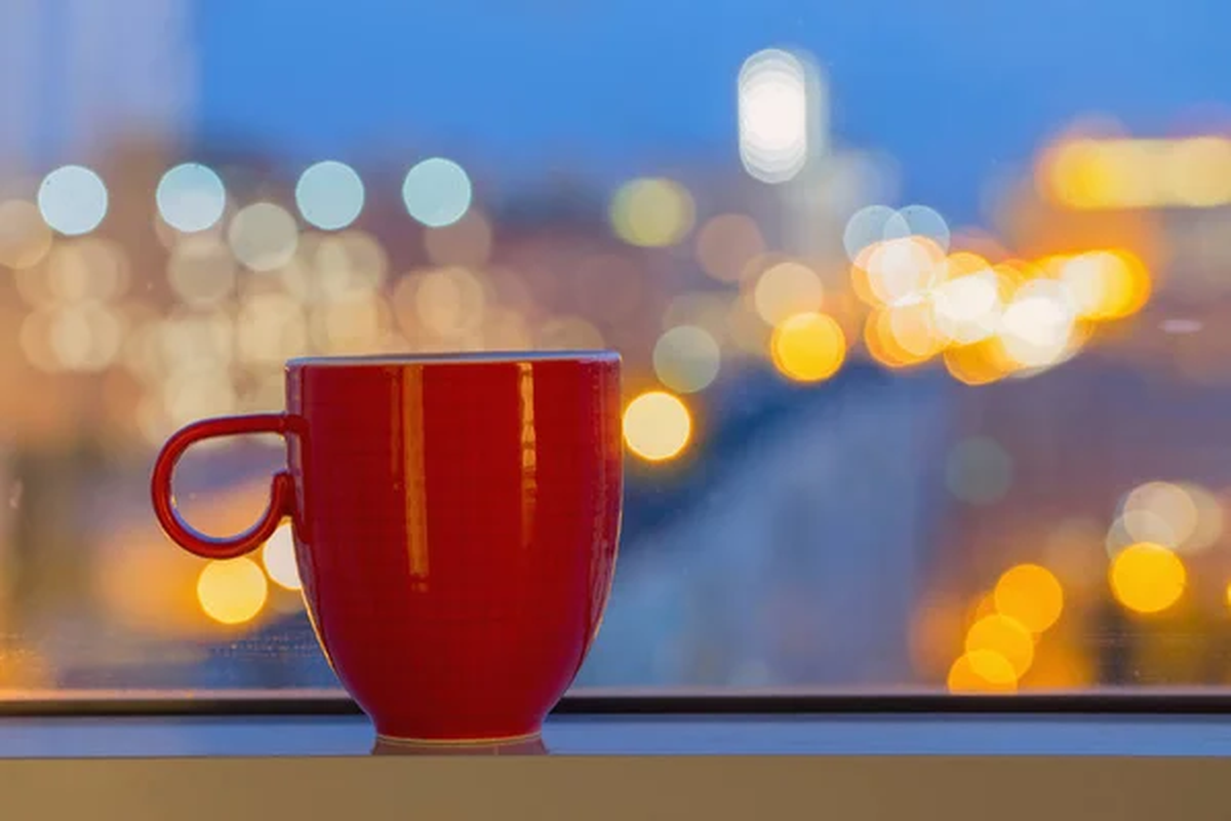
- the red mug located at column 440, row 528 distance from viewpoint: 69.2 cm
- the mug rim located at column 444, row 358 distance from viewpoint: 71.5 cm
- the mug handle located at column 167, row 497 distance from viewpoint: 72.5 cm
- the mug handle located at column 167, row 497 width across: 3.8 cm
